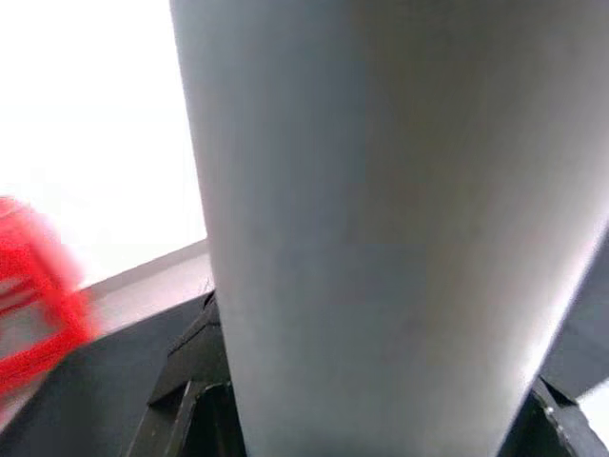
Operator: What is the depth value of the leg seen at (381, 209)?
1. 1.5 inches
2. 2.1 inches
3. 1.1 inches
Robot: 1.
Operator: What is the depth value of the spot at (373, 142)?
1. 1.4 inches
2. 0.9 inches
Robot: 1.
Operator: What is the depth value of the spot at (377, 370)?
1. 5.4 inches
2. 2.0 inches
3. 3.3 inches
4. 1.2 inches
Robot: 2.
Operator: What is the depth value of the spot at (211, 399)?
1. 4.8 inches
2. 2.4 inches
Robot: 2.
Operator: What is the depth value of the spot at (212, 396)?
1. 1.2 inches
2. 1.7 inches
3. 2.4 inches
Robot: 3.
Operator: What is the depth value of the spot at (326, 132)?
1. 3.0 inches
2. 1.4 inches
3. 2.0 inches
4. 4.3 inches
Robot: 2.
